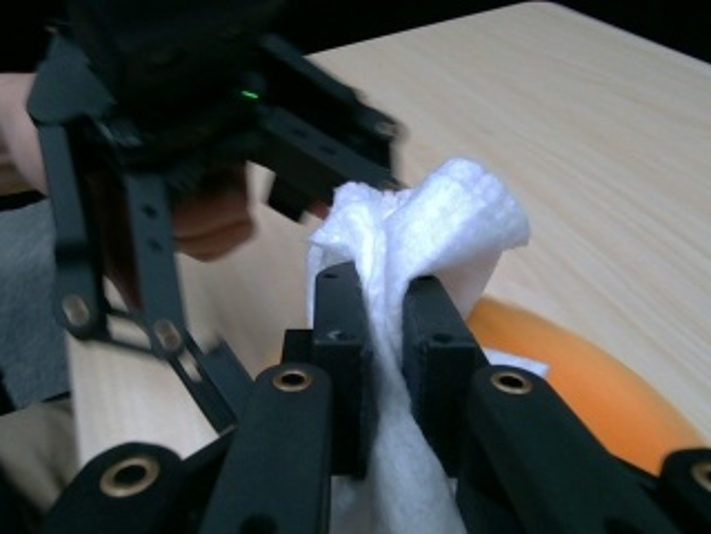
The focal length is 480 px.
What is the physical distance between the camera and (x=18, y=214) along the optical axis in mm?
1387

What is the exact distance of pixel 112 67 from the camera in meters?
0.120

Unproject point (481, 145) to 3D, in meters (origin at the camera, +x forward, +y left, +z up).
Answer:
(0.397, -0.101, 0.098)

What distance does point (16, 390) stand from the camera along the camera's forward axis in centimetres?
98.7

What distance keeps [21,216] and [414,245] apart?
164.1 cm

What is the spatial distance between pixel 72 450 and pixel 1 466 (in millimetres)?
40

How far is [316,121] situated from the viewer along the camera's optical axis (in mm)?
168

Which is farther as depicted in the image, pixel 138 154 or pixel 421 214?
pixel 138 154

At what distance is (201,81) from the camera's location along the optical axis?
0.462 ft

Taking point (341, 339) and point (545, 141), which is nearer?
point (341, 339)

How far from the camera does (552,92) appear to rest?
45.5 centimetres

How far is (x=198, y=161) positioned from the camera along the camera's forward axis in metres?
0.146

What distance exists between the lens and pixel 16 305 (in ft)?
3.753

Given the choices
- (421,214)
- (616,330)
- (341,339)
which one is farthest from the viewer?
(616,330)

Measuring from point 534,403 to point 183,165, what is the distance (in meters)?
0.120

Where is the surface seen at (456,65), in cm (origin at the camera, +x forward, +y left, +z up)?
(50.1, -10.3, 20.6)

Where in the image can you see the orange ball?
(574,377)

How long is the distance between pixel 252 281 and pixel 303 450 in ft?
0.826
